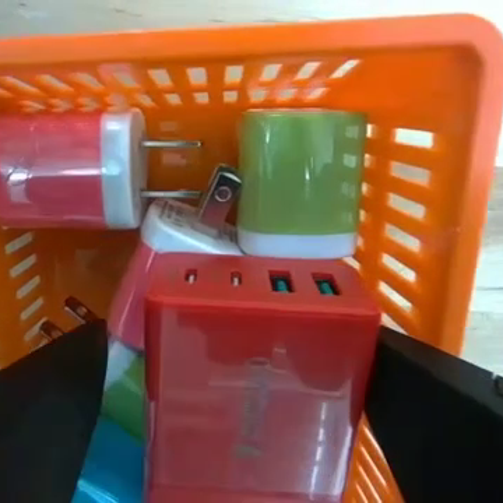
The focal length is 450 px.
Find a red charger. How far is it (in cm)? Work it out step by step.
Location: (261, 323)
Edge pixels: (147, 377), (368, 377)
Size in the image = 368 − 147 = 221 px
Physical size ≈ 4.0 cm
Depth = focal length × physical size / size in the image = 450 × 4.0 / 221 = 8.1 cm
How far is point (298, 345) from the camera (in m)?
0.079
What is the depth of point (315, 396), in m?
0.082
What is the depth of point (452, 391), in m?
0.071
